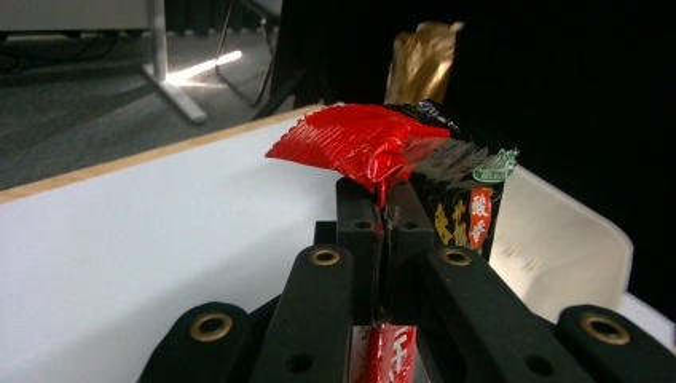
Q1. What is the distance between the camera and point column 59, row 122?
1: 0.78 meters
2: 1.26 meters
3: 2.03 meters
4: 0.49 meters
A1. 2: 1.26 meters

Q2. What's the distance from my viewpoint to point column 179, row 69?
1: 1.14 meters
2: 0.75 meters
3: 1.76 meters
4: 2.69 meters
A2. 3: 1.76 meters

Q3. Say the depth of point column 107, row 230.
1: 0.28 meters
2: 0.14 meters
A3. 1: 0.28 meters

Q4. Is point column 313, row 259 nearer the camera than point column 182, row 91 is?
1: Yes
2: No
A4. 1: Yes

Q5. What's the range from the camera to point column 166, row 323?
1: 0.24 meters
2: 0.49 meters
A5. 1: 0.24 meters

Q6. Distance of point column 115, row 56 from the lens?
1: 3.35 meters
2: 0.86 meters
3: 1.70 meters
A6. 3: 1.70 meters

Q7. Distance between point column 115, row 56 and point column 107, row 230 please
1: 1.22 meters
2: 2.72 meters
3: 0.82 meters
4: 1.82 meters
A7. 4: 1.82 meters

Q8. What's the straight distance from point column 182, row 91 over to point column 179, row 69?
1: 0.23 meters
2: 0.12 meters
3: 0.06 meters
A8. 1: 0.23 meters

